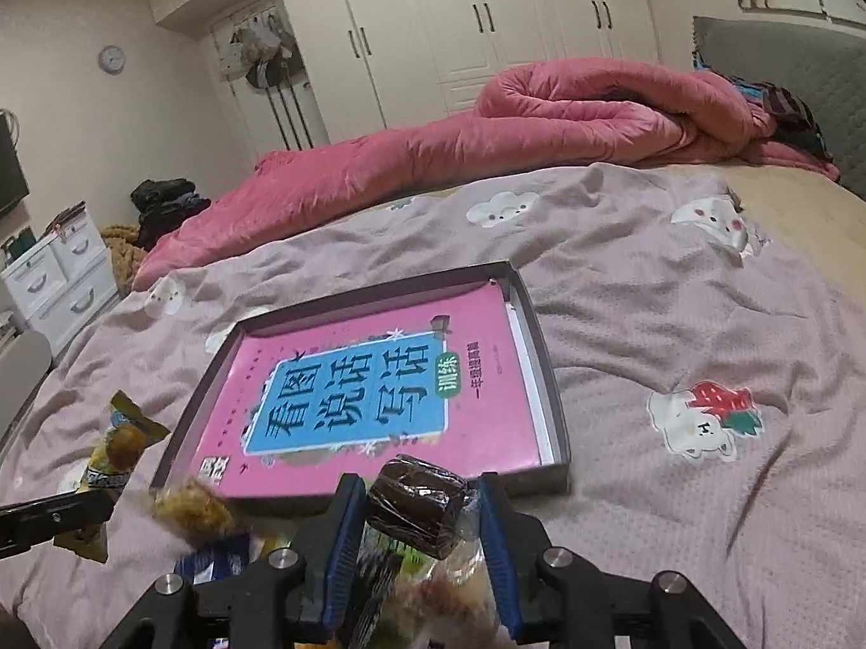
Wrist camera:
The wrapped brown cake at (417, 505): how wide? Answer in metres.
About 0.029 m across.
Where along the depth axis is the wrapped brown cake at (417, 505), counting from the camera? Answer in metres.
Roughly 0.112 m from the viewpoint.
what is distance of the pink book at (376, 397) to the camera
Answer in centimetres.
Approximately 29.8 cm.
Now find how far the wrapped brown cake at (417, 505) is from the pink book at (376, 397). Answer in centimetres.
Somewhere around 19.1 cm.
